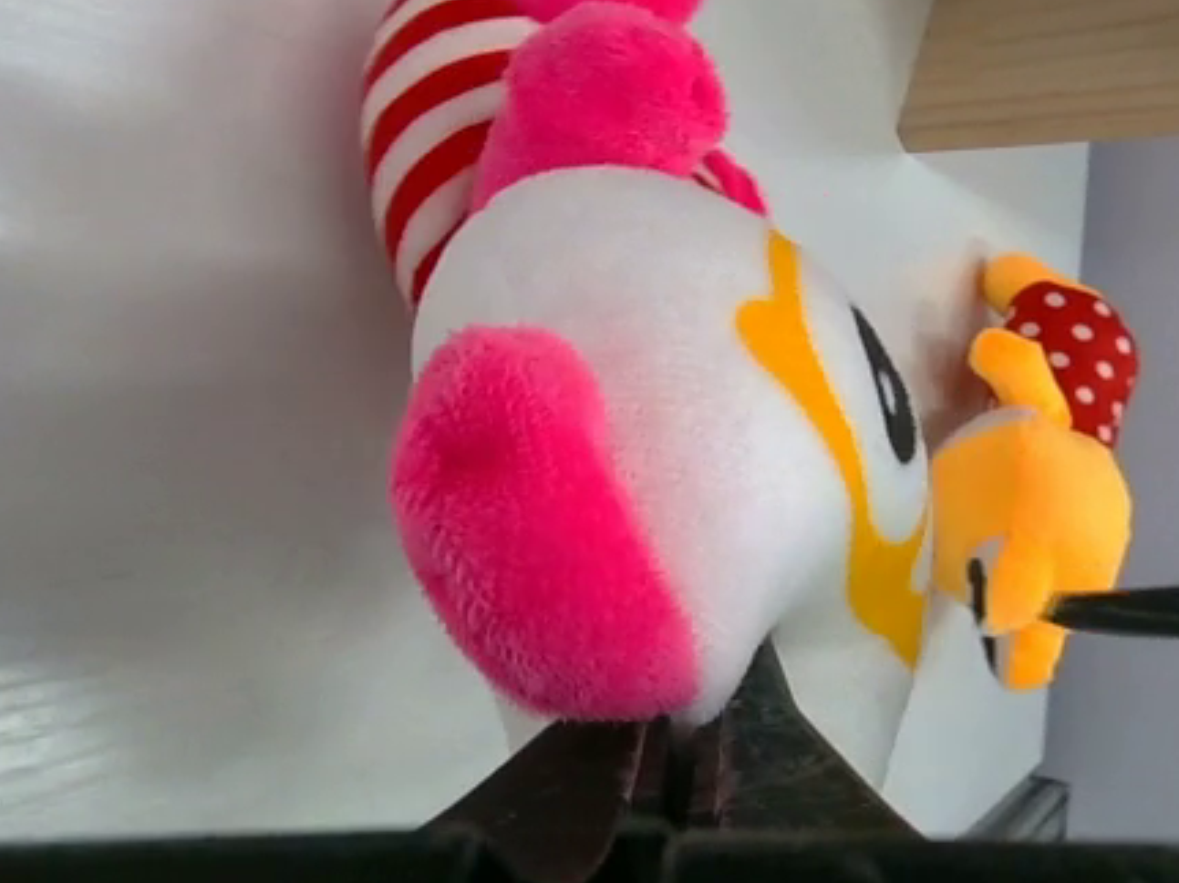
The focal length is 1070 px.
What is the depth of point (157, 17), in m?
0.184
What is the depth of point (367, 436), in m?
0.231
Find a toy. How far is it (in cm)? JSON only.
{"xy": [1029, 490], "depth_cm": 43.7}
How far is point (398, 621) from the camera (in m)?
0.244
